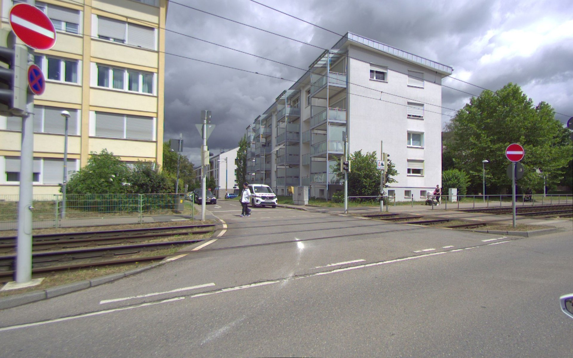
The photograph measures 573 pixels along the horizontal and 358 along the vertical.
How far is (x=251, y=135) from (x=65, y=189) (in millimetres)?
43235

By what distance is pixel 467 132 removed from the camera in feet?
122

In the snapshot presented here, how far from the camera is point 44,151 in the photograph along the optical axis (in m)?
15.4

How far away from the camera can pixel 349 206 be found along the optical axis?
18.9m

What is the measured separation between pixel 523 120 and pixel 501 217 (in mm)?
26881

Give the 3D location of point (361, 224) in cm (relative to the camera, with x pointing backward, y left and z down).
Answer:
(-1049, -259, 149)

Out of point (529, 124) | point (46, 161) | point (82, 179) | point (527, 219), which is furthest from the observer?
point (529, 124)

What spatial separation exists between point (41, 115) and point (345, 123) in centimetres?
2078

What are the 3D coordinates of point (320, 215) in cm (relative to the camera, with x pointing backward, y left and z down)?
(-1329, -146, 150)

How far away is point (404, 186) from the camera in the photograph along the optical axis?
27580 mm

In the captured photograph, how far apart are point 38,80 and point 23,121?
0.64 meters

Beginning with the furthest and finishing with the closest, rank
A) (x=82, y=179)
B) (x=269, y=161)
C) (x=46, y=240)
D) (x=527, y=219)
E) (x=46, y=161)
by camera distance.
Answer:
1. (x=269, y=161)
2. (x=46, y=161)
3. (x=82, y=179)
4. (x=527, y=219)
5. (x=46, y=240)

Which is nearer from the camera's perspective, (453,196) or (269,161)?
(453,196)

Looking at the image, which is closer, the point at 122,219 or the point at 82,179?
the point at 122,219

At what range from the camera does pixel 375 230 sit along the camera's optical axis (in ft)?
30.0

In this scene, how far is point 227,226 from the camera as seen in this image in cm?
956

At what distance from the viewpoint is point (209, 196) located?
27.4 meters

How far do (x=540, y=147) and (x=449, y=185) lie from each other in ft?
37.8

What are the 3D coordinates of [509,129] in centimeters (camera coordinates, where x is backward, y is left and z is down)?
(-3708, -2789, -620)

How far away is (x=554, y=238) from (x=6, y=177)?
23012 mm

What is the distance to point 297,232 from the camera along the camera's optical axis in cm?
846

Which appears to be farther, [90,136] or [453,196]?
[453,196]

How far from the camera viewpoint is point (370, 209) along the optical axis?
16.7m
